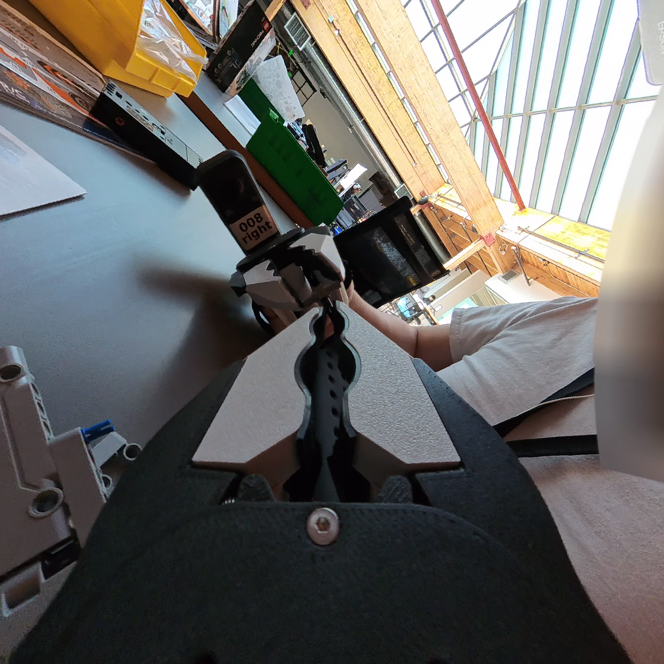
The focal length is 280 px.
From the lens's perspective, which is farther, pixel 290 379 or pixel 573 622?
pixel 290 379

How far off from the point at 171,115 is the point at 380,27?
6.36m

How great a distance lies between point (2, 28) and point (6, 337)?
31.9 cm

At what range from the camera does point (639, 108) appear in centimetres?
369.5

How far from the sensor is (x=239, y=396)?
0.268 ft

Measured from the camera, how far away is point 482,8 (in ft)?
15.52

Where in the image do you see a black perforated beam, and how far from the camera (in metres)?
(329, 395), 0.260 metres

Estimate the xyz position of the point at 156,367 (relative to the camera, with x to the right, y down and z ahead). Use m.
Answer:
(-0.102, 0.021, 0.162)

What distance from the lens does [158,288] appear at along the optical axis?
20.2 centimetres

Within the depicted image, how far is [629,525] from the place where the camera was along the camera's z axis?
18.1 cm

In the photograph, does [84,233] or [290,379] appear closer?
[290,379]

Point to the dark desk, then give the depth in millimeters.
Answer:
[108,273], 175 millimeters

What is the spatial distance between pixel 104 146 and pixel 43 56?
0.11 meters

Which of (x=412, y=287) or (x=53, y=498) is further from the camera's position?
(x=412, y=287)

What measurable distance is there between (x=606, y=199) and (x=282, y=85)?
19.342 feet

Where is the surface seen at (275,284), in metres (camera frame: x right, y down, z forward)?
(-0.034, -0.029, 0.167)

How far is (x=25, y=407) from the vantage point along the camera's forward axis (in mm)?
94

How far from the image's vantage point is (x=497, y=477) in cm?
6.1

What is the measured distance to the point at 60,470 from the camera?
87 millimetres
